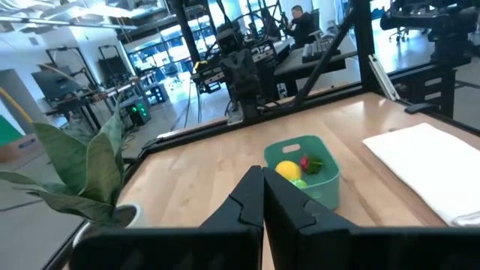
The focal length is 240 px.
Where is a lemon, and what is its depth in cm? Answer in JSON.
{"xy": [287, 168], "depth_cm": 40.3}
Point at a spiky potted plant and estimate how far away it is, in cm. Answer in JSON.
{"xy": [76, 151], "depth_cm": 29.0}
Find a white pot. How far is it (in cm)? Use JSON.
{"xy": [139, 221], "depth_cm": 35.3}
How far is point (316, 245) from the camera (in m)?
0.05
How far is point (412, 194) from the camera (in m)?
0.33
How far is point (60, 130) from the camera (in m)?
0.27
